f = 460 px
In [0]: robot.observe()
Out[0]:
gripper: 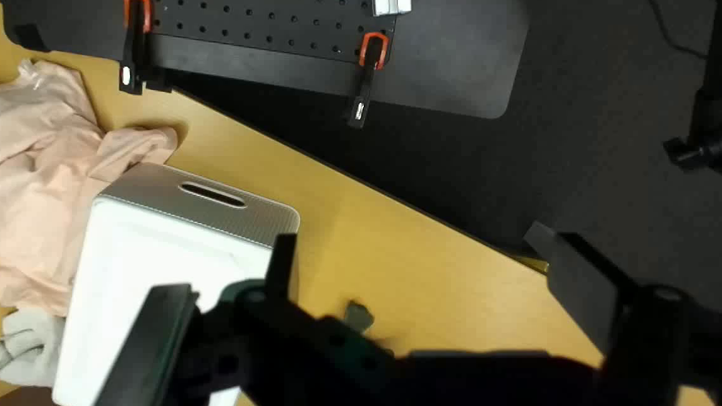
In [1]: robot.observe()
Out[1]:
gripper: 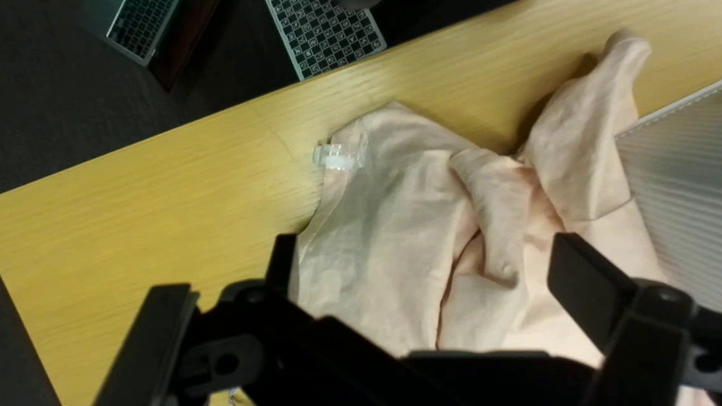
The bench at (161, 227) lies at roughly forty centimetres from the camera.
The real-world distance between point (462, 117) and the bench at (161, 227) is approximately twenty-seven centimetres.
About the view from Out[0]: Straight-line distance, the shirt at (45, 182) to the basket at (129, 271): nineteen centimetres.
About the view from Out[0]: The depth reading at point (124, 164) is sixty-seven centimetres.
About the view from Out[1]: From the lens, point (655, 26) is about thirty-five centimetres away.
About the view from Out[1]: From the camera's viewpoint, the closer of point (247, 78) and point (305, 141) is point (305, 141).
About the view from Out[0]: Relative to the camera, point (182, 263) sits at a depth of sixty-two centimetres.
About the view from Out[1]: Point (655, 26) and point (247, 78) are ninety-two centimetres apart.
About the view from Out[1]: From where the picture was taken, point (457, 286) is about thirty centimetres away.
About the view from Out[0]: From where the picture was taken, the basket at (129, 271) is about sixty-two centimetres away.
